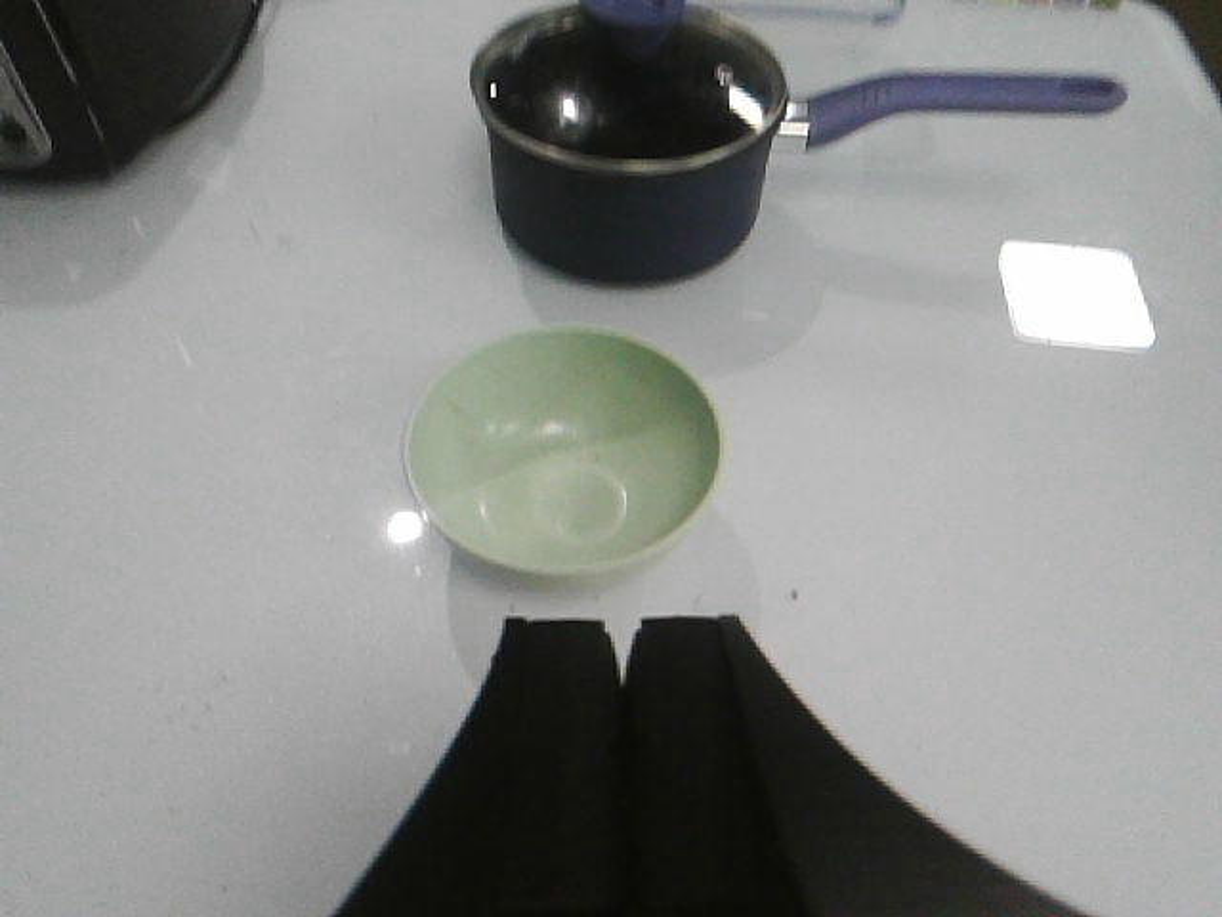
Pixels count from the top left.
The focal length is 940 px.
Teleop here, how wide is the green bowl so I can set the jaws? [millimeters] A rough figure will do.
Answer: 135 mm.
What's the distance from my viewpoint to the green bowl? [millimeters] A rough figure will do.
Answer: 467 mm.
